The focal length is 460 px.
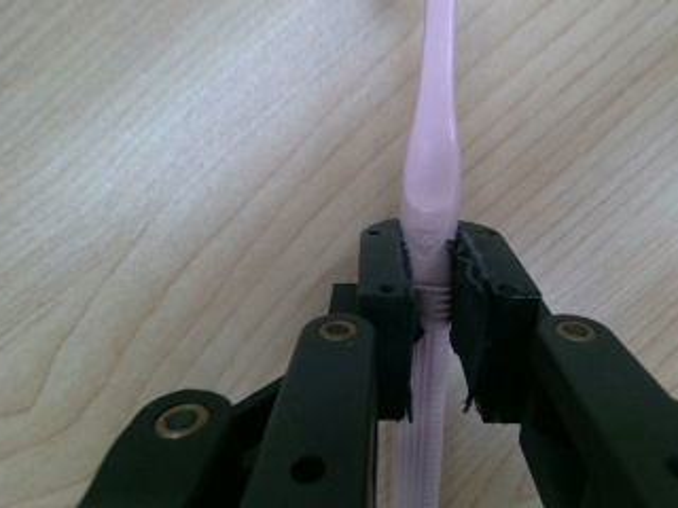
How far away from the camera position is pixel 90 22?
0.361 feet

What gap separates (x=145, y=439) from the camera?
0.192ft

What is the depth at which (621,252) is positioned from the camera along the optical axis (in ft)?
0.398

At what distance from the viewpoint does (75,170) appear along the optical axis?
0.115 metres

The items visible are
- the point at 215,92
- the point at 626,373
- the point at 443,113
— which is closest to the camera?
the point at 626,373

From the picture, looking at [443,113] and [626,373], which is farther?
[443,113]

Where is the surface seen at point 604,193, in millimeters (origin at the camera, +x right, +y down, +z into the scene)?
(72, -16, 118)

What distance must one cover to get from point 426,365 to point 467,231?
0.097 feet

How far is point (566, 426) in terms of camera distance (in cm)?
6.0

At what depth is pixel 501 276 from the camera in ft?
0.257

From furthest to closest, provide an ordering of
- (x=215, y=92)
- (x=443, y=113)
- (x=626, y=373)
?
1. (x=215, y=92)
2. (x=443, y=113)
3. (x=626, y=373)

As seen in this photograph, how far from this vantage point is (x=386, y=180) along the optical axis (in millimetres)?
117

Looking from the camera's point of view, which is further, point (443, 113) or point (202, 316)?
point (202, 316)

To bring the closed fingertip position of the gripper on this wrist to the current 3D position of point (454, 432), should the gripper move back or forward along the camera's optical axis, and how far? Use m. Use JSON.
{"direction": "forward", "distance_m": 0.019}

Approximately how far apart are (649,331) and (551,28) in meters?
0.089

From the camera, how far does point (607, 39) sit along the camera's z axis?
4.40 inches

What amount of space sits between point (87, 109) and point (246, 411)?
0.280 feet

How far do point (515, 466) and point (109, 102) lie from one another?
0.479 ft

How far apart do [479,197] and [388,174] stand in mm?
25

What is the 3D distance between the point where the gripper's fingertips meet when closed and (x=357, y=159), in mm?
31

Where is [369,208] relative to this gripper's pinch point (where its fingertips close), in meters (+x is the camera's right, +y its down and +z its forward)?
(-0.012, -0.014, 0.008)

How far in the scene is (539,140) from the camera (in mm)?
116

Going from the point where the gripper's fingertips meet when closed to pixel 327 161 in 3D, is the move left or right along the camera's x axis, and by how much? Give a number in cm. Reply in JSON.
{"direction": "left", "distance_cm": 2.3}

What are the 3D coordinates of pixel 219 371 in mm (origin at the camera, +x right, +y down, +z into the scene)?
(-31, 31, 124)

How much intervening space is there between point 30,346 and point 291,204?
0.244 ft

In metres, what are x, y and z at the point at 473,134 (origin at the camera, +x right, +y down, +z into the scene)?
(0.035, -0.031, 0.115)

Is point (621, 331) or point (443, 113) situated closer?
point (443, 113)
